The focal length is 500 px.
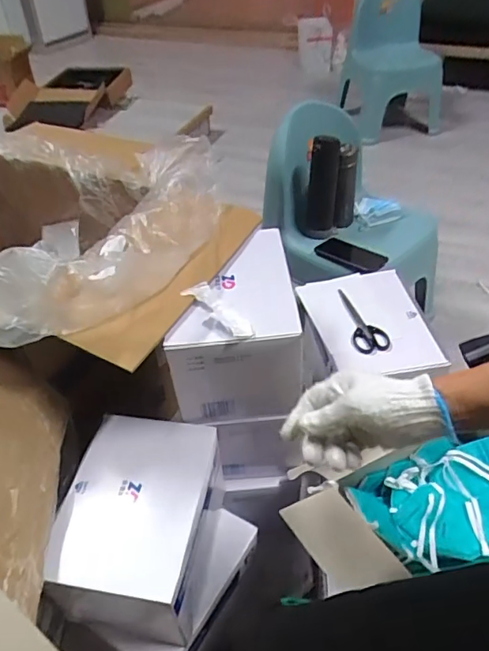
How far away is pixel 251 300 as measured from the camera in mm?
766

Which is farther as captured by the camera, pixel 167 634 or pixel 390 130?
pixel 390 130

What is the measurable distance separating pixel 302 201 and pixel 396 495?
757 mm

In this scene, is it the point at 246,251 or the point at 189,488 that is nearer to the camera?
the point at 189,488

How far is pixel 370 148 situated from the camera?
239.7 centimetres

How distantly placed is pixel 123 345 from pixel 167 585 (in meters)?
0.31

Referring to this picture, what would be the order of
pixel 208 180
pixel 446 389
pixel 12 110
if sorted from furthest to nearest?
pixel 12 110, pixel 208 180, pixel 446 389

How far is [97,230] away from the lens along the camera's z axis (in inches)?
45.61

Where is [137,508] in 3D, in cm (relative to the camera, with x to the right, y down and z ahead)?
(-15.2, 25.9, 70.4)

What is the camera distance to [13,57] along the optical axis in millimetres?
2333

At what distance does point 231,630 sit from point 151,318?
2.016 feet

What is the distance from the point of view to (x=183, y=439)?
781 millimetres

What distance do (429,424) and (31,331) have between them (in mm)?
489

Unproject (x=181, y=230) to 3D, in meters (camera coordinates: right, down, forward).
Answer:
(-0.106, -0.160, 0.847)

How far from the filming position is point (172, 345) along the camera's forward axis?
69.0cm

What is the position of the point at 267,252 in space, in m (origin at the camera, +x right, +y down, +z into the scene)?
(0.040, -0.126, 0.881)

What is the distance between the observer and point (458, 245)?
183.6 cm

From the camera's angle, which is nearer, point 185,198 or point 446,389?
point 446,389

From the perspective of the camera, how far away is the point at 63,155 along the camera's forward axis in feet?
3.46

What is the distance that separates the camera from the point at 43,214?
1175 mm

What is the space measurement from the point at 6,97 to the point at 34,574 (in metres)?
2.40

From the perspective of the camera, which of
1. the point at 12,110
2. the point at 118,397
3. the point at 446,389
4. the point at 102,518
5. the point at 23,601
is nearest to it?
the point at 446,389

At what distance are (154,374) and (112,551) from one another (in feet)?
1.61
